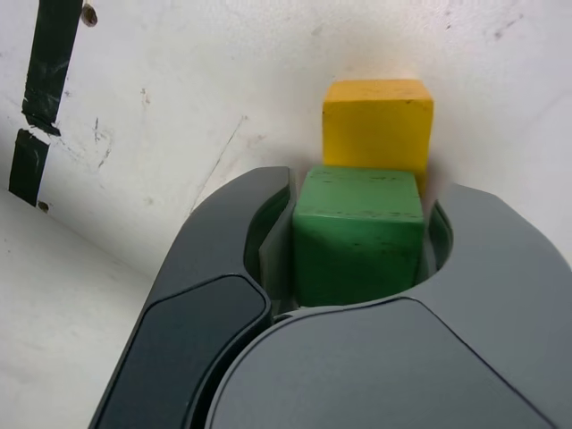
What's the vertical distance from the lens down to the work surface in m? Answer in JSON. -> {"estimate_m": 0.169}
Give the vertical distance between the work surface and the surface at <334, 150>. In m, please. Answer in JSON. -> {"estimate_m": 0.041}
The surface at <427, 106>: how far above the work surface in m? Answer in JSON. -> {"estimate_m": 0.039}
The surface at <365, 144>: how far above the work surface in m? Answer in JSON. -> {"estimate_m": 0.041}
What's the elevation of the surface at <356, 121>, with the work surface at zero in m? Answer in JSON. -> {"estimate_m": 0.040}
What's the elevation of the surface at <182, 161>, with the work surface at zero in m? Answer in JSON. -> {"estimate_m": 0.000}
